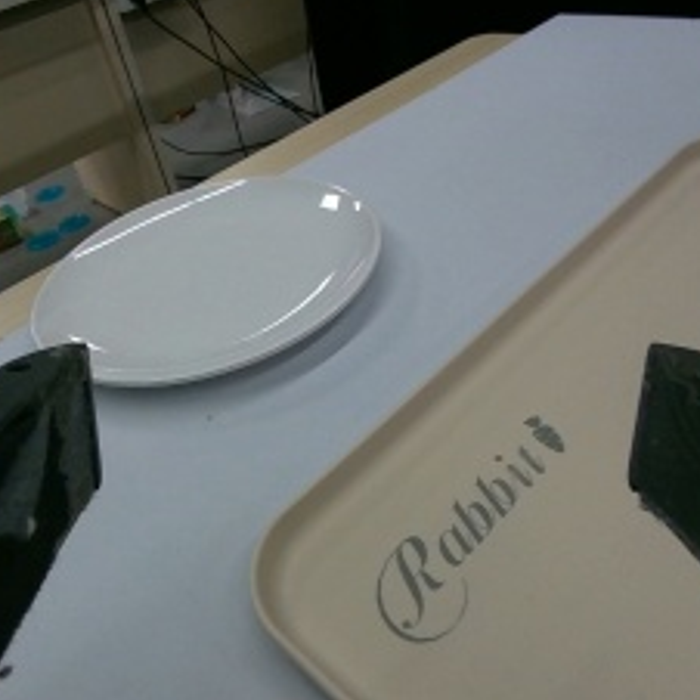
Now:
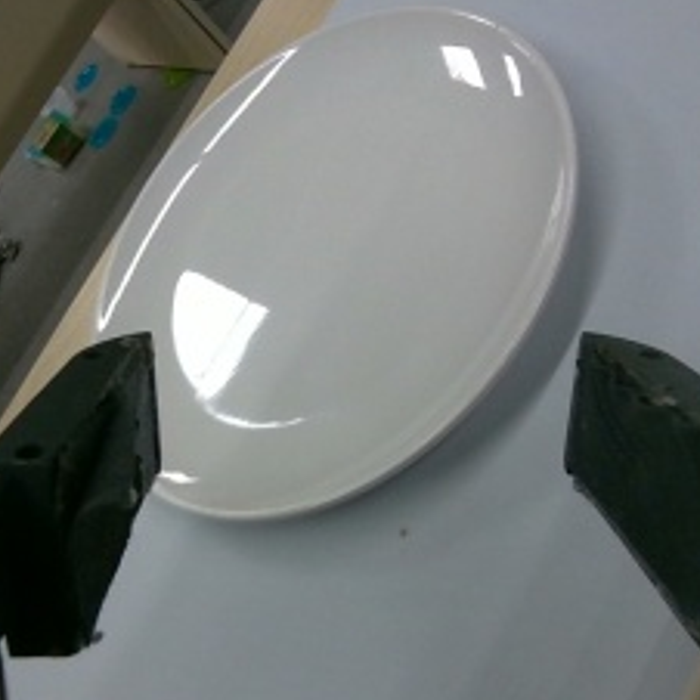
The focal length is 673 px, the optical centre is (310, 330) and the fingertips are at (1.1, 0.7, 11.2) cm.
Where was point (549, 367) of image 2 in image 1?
[324, 356]
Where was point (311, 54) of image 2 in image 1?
[252, 187]
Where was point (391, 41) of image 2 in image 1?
[299, 191]
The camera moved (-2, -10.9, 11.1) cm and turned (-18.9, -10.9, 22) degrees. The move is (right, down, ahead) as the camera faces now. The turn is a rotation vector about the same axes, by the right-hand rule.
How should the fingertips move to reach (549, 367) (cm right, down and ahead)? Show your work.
Same point in image 1: (324, 356)
Lens distortion: small
Without the rotation = (324, 356) rotated by (18.9, 10.9, -22) degrees = (421, 98)
Shift in y = 98 − 367 = -269 px
Pixels from centre = 98 − 330 = -232 px
Depth = (focal length × move down − pixels from centre × move ahead) / shift = (673 × (-10.9) − (-232) × 11.1) / (-269) = (-7335.7 − (-2575.2)) / (-269) = -4760.5 / (-269) = 17.7 cm
Right of the camera = (x − centre x) × depth / focal length = (549 − 310) × 17.7 / 673 = 6.3 cm
Down from the camera = (y − centre y) × depth / focal length = (367 − 330) × 17.7 / 673 = 1.0 cm
From the fingertips = (right, down, depth) − fingertips = (6.3, 1.0, 17.7) − (1.1, 0.7, 11.2) = (5.2, 0.3, 6.5) cm
Between the fingers? no
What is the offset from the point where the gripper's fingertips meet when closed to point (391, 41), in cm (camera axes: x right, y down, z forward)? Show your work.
Same point in image 1: (299, 191)
Lens distortion: small
Without the rotation = (299, 191) rotated by (18.9, 10.9, -22) degrees = (327, -73)
Shift in y = -73 − 41 = -114 px
Pixels from centre = -73 − 330 = -403 px
Depth = (focal length × move down − pixels from centre × move ahead) / shift = (673 × (-10.9) − (-403) × 11.1) / (-114) = (-7335.7 − (-4473.3)) / (-114) = -2862.4 / (-114) = 25.1 cm
Right of the camera = (x − centre x) × depth / focal length = (391 − 310) × 25.1 / 673 = 3.0 cm
Down from the camera = (y − centre y) × depth / focal length = (41 − 330) × 25.1 / 673 = -10.8 cm
From the fingertips = (right, down, depth) − fingertips = (3.0, -10.8, 25.1) − (1.1, 0.7, 11.2) = (1.9, -11.5, 13.9) cm
Between the fingers? no
